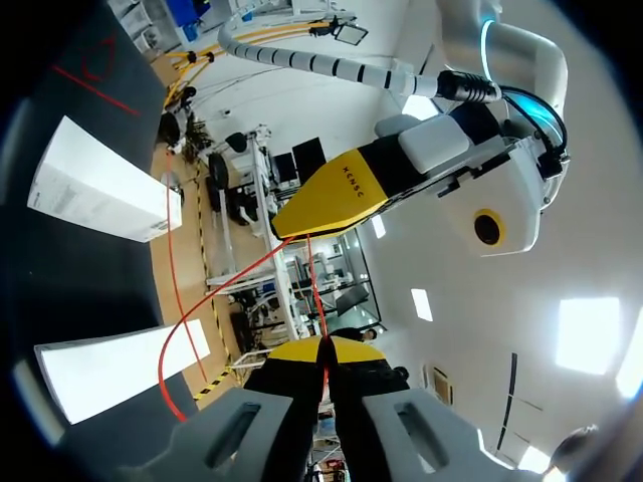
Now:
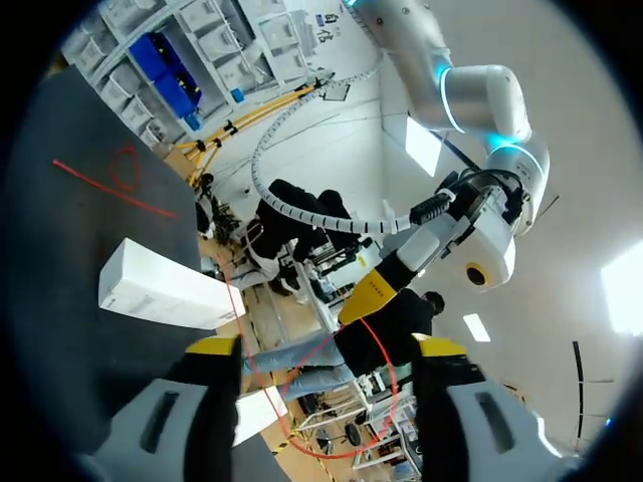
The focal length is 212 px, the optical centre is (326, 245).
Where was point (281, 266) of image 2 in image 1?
[244, 194]
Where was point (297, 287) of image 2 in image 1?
[255, 219]
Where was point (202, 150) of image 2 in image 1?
[192, 61]
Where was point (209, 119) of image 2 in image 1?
[209, 34]
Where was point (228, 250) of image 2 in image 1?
[194, 169]
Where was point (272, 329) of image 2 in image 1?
[222, 257]
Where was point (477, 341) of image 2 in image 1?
[419, 318]
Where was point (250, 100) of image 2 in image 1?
[258, 21]
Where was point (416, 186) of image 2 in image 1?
hidden
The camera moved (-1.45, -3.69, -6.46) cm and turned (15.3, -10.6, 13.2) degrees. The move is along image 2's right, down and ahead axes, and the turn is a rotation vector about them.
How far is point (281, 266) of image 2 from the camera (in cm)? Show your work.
Match in image 1: (244, 194)
Lens distortion: too large to triangulate
Depth ~ 316.8 cm
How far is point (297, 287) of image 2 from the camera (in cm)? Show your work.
Match in image 1: (255, 219)
Lens distortion: small
Corrected for the turn = (255, 219) rotated by (-15.3, 10.6, -13.2) degrees = (298, 288)
Parallax in x = 298 - 297 = 1 px, too small to triangulate
Depth ~ 359.3 cm
